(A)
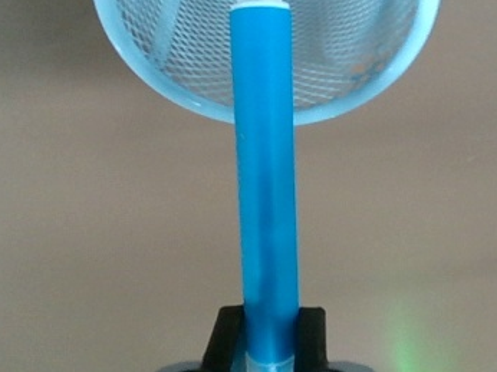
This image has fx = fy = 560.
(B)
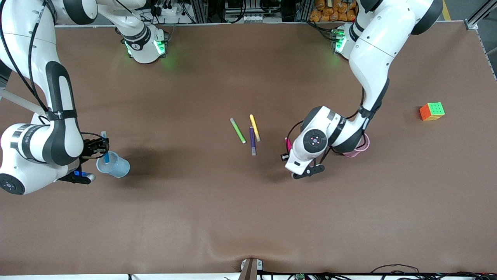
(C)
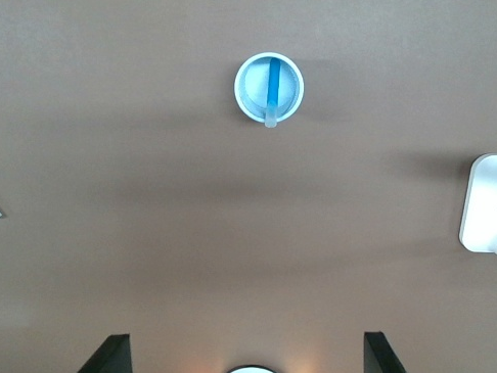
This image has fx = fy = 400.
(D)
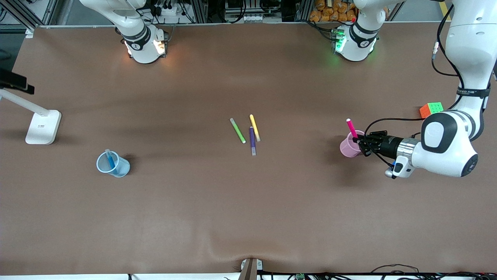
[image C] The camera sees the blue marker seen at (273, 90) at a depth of 0.550 m.
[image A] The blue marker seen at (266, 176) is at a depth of 0.140 m.
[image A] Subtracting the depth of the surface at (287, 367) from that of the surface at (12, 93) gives 0.147 m.
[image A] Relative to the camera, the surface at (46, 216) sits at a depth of 0.386 m.
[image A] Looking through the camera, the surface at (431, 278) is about 0.422 m away.
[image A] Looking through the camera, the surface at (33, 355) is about 0.566 m away.
